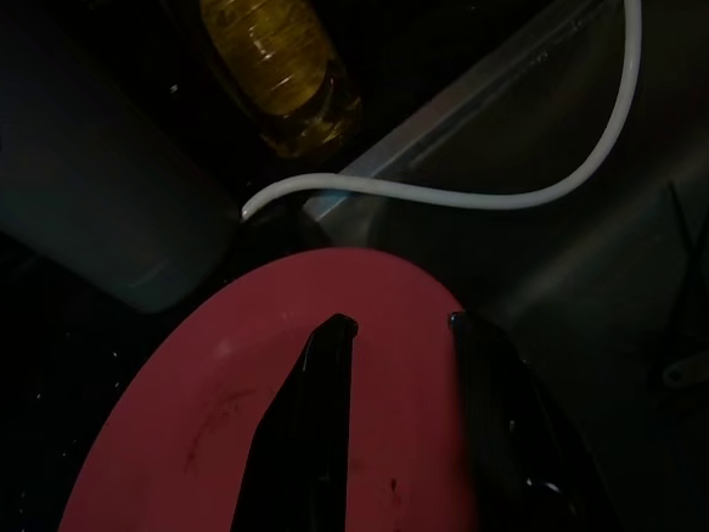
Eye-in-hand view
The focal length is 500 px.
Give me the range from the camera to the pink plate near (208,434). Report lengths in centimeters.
About 24.4 centimeters
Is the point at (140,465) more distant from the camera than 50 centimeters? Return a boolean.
False
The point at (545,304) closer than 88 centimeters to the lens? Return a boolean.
True
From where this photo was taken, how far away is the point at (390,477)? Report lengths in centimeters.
About 14.3 centimeters
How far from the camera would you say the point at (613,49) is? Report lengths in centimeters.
About 37.4 centimeters
